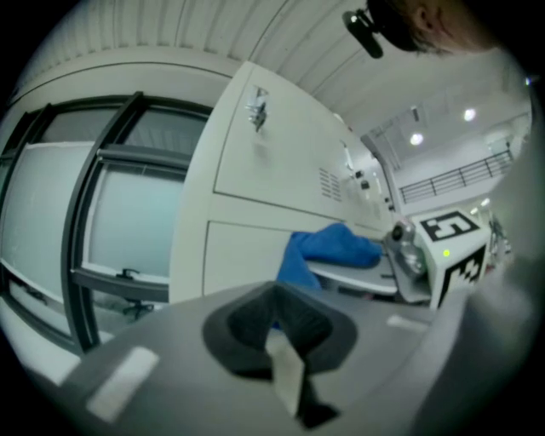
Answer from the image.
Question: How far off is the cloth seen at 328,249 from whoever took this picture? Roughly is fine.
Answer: 123 mm.

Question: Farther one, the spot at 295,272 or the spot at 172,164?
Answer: The spot at 172,164.

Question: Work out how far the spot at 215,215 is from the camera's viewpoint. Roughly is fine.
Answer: 126 mm.

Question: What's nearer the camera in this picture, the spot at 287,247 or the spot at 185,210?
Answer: The spot at 185,210.

